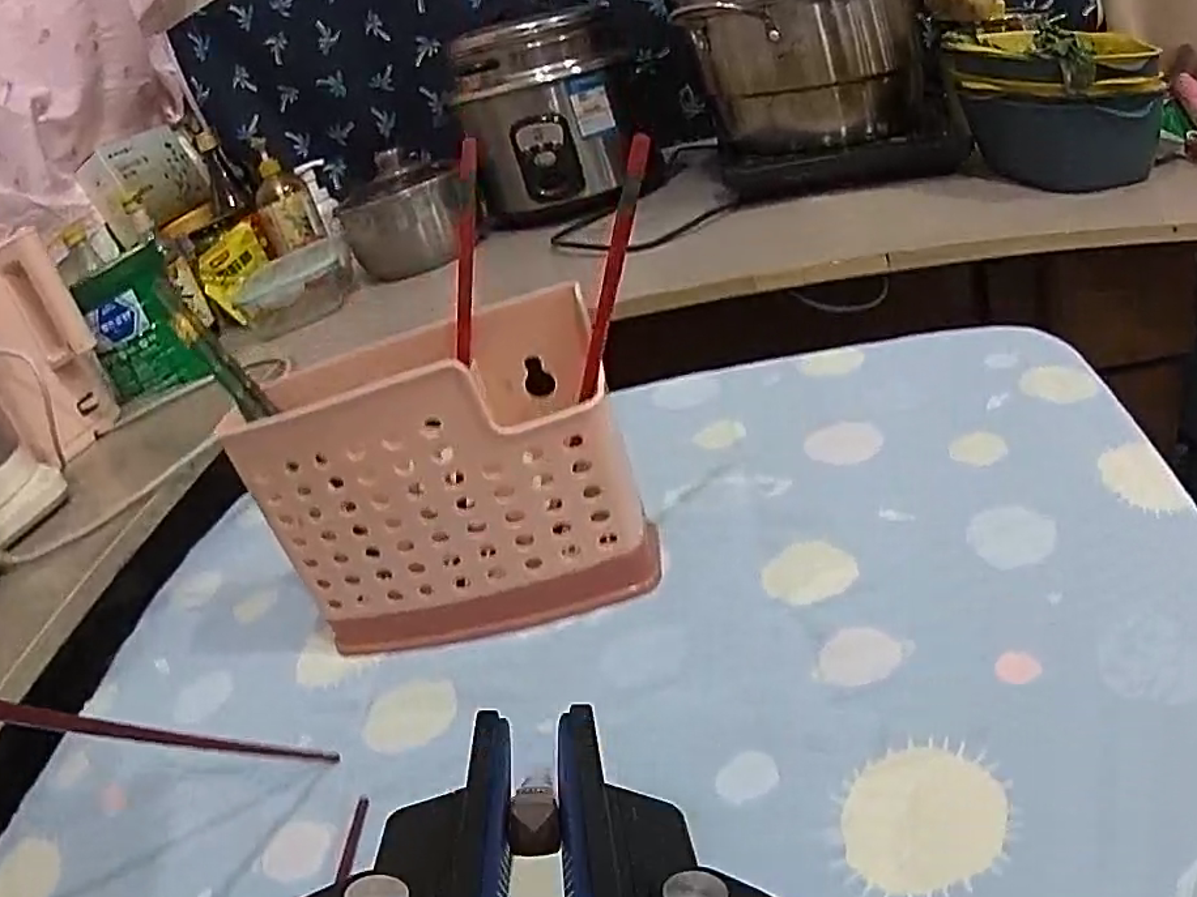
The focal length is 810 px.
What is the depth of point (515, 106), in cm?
85.2
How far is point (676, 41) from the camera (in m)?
1.006
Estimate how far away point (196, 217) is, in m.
1.109
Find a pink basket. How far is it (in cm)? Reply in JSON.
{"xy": [441, 500], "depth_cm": 37.7}
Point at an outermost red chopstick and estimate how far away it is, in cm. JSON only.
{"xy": [637, 152], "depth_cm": 33.8}
